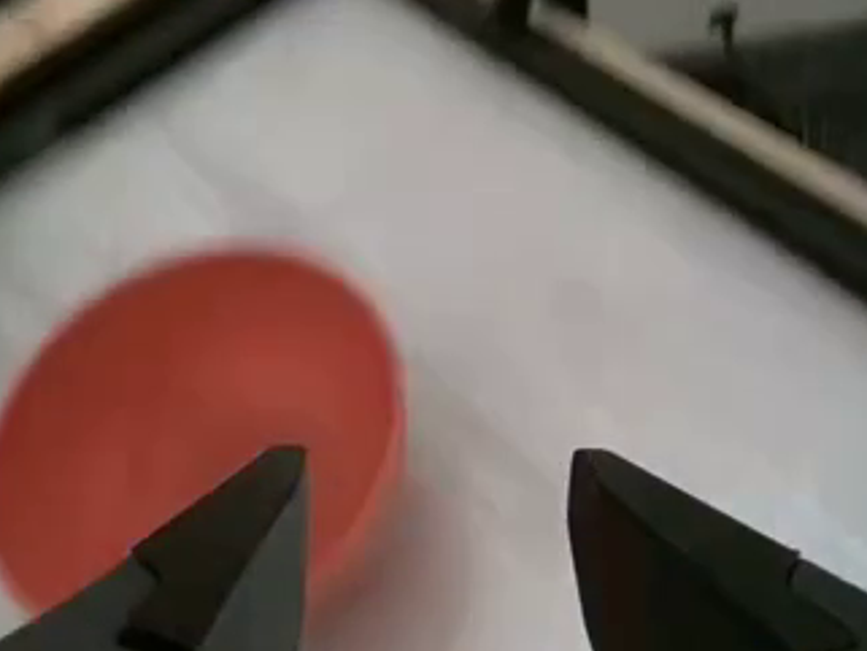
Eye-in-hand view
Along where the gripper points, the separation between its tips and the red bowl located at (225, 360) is 9.9 inches.
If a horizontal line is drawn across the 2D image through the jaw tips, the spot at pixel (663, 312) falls above it.
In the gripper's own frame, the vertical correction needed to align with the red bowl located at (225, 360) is 3.3 inches down.
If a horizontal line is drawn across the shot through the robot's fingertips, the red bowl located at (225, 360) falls above it.
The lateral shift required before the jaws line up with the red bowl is 2.6 inches left.
